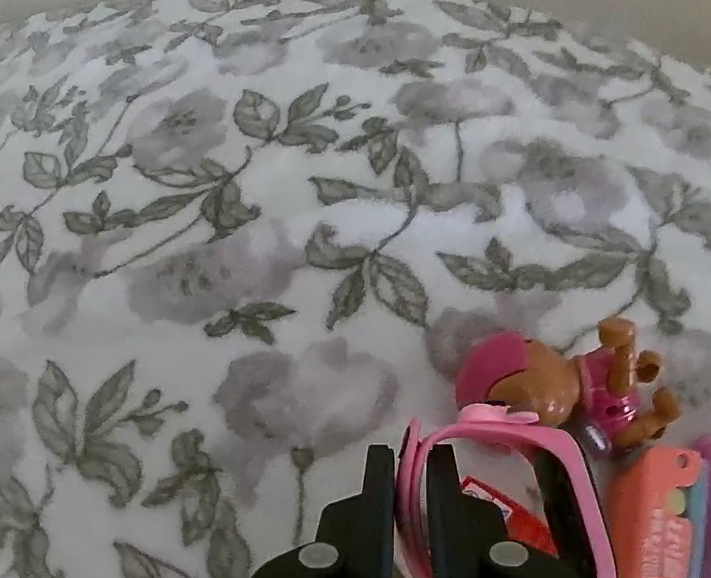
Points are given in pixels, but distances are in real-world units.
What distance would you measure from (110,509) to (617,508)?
0.609 ft

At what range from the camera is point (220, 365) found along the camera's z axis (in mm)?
188

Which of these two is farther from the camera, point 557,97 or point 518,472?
point 557,97

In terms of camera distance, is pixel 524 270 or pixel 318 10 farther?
pixel 318 10

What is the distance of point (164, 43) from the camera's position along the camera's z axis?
32.3cm

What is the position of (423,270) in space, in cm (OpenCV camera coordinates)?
(2.8, -0.8, 20.6)

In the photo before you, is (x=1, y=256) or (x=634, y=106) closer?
(x=1, y=256)

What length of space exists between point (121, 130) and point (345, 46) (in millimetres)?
150

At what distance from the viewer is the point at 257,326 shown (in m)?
0.196

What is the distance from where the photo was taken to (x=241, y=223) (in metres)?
0.225

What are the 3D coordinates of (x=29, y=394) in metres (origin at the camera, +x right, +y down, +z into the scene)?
(-0.149, 0.043, 0.185)

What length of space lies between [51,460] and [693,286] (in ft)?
0.977

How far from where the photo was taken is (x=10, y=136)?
0.289 metres

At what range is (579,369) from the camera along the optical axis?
5.86 inches

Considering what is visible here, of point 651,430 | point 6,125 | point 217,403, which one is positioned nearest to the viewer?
point 651,430

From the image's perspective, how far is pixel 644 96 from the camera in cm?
26.7

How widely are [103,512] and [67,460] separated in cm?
2.8

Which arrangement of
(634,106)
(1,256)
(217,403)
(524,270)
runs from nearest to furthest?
1. (217,403)
2. (524,270)
3. (1,256)
4. (634,106)

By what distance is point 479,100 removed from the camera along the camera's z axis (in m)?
0.262

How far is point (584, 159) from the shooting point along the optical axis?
0.723ft

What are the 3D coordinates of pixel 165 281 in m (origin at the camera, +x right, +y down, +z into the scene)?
(-0.080, -0.004, 0.198)

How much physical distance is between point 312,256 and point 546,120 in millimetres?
155
